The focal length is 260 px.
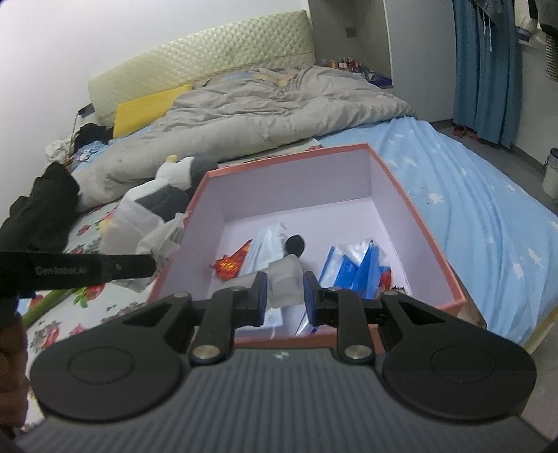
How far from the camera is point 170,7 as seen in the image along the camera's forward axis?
135.9 cm

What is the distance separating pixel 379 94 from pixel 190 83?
56.79 inches

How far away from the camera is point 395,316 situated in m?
0.071

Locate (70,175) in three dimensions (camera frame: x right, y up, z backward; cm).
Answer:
(-71.0, 13.0, -63.8)

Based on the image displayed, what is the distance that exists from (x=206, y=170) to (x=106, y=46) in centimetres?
193.2

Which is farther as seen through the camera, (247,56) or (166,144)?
(247,56)

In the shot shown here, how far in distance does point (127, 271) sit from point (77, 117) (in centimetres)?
235.3

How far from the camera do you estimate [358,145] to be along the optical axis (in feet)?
1.445

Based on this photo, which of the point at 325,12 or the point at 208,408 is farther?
the point at 325,12

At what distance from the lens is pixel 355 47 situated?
1.789 meters

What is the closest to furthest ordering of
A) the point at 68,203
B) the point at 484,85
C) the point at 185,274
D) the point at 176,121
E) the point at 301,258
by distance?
the point at 185,274 < the point at 301,258 < the point at 68,203 < the point at 176,121 < the point at 484,85

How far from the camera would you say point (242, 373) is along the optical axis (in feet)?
0.160

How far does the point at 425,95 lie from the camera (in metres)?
1.722

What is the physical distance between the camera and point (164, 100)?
1.583 m

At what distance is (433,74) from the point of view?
5.289 ft

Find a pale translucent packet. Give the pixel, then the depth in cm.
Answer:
(284, 278), 14.3 cm

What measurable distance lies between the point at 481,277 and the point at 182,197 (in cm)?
57.8

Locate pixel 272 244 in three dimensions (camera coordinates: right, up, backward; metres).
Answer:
(-0.015, -0.042, -0.361)
